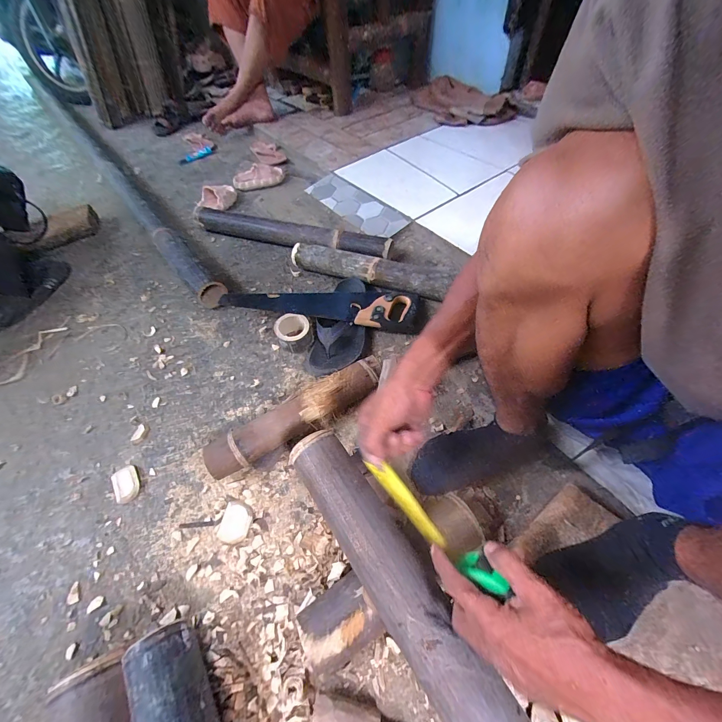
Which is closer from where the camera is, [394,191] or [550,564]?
[550,564]

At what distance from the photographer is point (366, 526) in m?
0.405

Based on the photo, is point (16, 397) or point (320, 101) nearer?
point (16, 397)

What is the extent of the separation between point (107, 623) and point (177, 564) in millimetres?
103

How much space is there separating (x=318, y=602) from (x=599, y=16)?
23.78 inches

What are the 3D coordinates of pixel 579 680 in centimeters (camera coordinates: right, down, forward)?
(16.3, 23.8, 23.4)

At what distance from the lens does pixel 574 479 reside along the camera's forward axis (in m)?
0.526

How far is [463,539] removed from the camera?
1.472ft

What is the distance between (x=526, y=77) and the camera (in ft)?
4.152

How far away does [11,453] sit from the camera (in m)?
0.593

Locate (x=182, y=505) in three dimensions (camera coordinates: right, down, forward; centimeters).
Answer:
(-30.8, 24.9, 54.1)

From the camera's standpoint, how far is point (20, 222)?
0.799 metres

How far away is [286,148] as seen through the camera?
4.038ft

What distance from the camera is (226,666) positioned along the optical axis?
425 millimetres

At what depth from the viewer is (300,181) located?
1097 mm

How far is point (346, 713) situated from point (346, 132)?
1.586m

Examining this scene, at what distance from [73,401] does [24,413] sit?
9.3 centimetres

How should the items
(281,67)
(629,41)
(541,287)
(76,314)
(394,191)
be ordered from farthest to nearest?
(281,67)
(394,191)
(76,314)
(541,287)
(629,41)

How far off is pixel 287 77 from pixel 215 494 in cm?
172.4

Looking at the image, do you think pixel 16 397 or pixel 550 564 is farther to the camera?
pixel 16 397

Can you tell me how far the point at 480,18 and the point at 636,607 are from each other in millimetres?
1690

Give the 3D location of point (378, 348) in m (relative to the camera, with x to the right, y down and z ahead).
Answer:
(0.039, -0.029, 0.711)

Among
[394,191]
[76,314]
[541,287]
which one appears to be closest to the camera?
[541,287]
